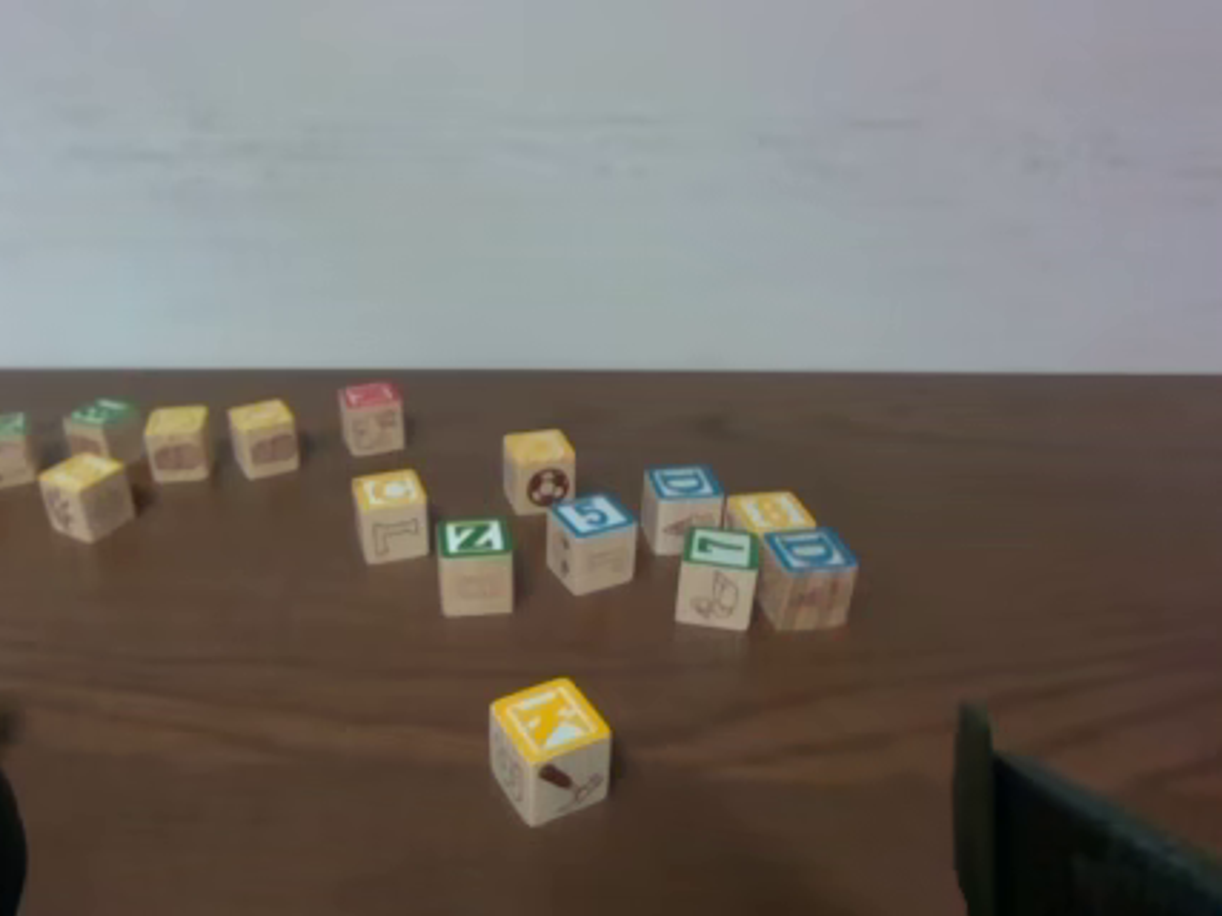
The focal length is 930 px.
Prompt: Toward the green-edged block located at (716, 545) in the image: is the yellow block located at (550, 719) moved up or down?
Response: Up

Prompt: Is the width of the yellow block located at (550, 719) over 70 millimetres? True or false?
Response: False

